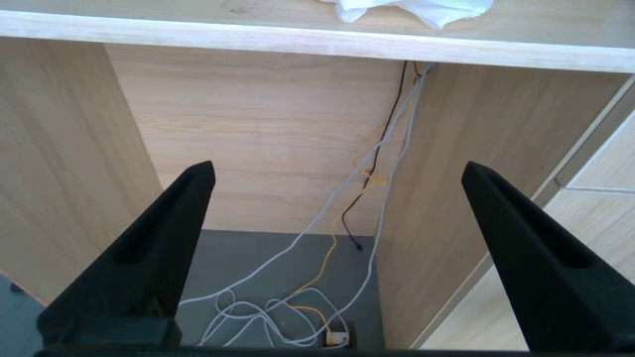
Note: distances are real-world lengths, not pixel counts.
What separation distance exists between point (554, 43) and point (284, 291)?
1.033 metres

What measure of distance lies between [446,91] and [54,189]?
79.3cm

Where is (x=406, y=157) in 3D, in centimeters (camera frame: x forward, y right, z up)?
(90.9, 23.8, 7.1)

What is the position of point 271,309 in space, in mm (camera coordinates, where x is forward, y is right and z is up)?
(1078, -152, -407)

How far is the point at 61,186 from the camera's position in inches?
26.22

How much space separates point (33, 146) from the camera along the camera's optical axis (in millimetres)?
601

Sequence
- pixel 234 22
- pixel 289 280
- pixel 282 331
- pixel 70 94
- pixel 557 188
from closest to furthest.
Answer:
pixel 234 22 < pixel 557 188 < pixel 70 94 < pixel 282 331 < pixel 289 280

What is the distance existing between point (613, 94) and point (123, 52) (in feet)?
2.943

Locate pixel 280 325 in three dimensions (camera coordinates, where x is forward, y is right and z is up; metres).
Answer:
(1.049, -0.120, -0.445)

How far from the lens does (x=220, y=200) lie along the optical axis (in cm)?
114.5

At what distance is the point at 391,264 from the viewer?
1003 mm

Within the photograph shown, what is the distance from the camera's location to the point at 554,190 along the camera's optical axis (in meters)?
0.365

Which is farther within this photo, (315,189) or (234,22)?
(315,189)

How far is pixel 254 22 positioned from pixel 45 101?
0.605m

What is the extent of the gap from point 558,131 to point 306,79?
57.4cm

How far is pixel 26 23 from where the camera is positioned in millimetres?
232

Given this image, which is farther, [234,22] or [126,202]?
[126,202]

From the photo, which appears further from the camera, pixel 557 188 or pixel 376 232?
pixel 376 232

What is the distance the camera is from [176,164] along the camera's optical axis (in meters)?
1.029

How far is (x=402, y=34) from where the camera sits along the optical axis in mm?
229

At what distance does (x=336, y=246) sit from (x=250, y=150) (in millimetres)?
487

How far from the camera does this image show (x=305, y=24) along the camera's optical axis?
0.768 feet

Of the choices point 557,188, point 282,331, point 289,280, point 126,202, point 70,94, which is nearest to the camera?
point 557,188
